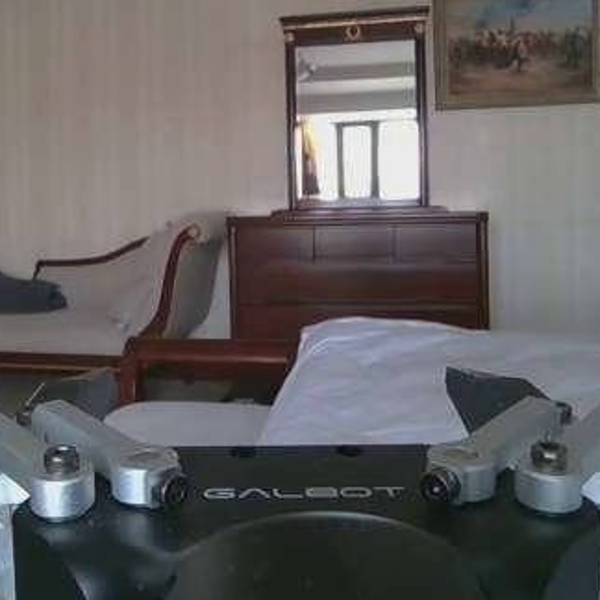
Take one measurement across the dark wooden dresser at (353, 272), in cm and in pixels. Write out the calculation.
True span ≈ 108.7 cm
Opposite edges: (230, 277), (485, 267)
Span in the image = √((485 − 230)² + (277 − 267)²) = 255 px
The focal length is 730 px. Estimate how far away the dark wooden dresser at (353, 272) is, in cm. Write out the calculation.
Depth = focal length × true span / span in the image = 730 × 108.7 / 255 = 311.2 cm
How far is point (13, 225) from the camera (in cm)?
391.5
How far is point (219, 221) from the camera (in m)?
3.191
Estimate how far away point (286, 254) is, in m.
3.191
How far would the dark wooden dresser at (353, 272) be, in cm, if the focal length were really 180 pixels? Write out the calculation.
Depth = focal length × true span / span in the image = 180 × 108.7 / 255 = 76.7 cm
